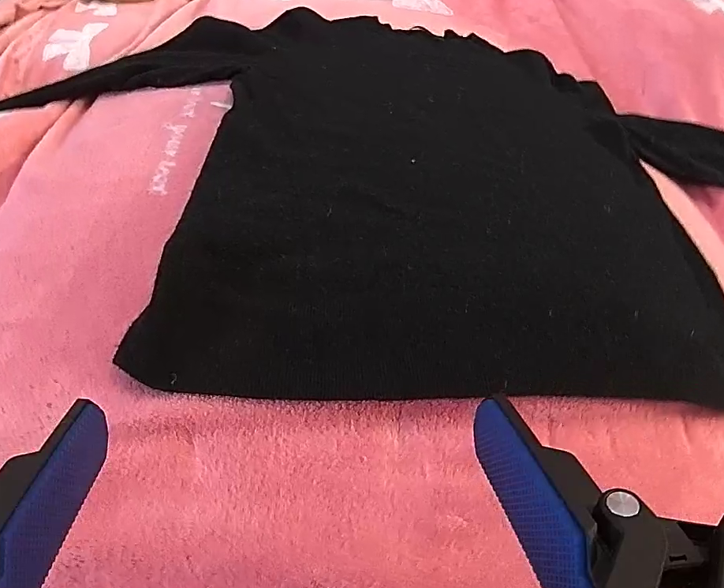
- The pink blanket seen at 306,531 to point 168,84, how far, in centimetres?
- 42.1 cm
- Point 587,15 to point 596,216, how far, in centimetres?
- 57.3 cm
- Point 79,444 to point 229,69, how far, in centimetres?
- 41.5 cm
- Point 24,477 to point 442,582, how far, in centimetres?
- 16.3 cm
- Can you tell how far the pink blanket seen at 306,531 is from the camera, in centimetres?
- 18.1 cm
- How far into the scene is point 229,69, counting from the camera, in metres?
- 0.415 m
